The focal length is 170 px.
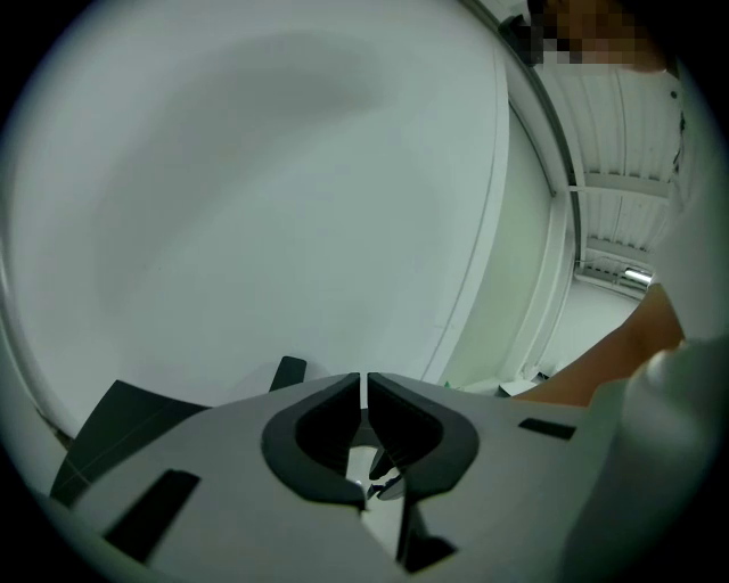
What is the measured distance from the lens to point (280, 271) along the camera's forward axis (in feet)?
0.805

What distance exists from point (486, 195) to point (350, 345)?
545 mm

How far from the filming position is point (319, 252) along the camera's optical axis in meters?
0.264

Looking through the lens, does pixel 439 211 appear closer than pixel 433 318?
Yes

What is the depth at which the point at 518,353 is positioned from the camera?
54.22 inches

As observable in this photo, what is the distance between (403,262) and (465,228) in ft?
0.699

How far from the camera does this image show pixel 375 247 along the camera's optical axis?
0.302 metres

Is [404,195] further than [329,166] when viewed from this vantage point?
Yes

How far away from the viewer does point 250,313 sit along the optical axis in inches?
9.43

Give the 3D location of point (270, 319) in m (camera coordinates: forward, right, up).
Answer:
(0.256, -0.153, -0.046)

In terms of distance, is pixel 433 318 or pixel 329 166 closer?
pixel 329 166

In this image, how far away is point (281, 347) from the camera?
274 mm

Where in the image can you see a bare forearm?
(604,366)

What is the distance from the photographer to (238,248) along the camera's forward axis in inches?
8.31

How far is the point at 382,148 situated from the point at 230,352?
1.448 feet

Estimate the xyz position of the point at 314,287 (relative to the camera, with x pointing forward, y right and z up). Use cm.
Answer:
(27.5, -8.2, 0.6)

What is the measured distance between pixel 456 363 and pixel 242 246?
1135 mm

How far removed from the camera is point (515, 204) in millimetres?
799
